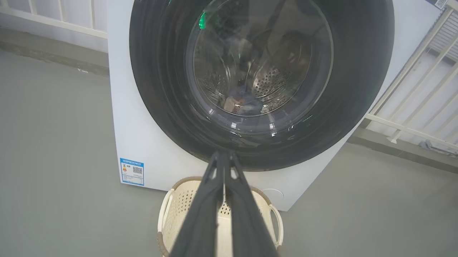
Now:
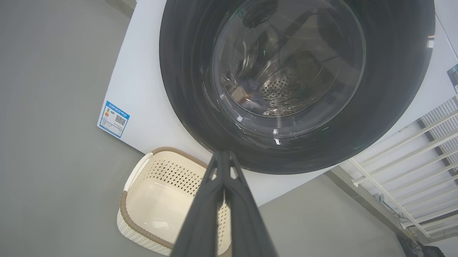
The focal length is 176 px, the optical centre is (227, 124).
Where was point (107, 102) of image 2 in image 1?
[120, 159]
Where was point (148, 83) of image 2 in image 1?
[145, 127]
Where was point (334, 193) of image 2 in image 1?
[376, 158]
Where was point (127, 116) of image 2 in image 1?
[141, 164]
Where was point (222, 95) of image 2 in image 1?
[210, 111]
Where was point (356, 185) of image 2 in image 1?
[394, 141]
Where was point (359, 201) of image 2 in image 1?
[406, 156]
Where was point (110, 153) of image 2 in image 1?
[138, 202]
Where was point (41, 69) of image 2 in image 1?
[57, 151]
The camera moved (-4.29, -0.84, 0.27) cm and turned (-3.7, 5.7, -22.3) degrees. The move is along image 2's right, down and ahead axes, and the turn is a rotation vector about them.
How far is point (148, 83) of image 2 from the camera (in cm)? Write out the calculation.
In image 1: (145, 127)
Lens distortion: small
Corrected for the turn = (145, 127) rotated by (3.7, -5.7, 22.3) degrees = (130, 79)
Parallax in x = 130 - 148 = -18 px
Pixels from centre = 130 - 227 = -97 px
Depth = (focal length * move right - pixels from centre * move ahead) / parallax = (176 * (-4.29) - (-97) * 0.27) / (-18) = (-755.04 - (-26.19)) / (-18) = -728.85 / (-18) = 40.5 cm
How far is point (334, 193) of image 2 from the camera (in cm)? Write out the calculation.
In image 1: (376, 158)
Lens distortion: small
Corrected for the turn = (376, 158) rotated by (3.7, -5.7, 22.3) degrees = (327, 191)
Parallax in x = 327 - 334 = -7 px, too small to triangulate
Depth ≈ 127.0 cm
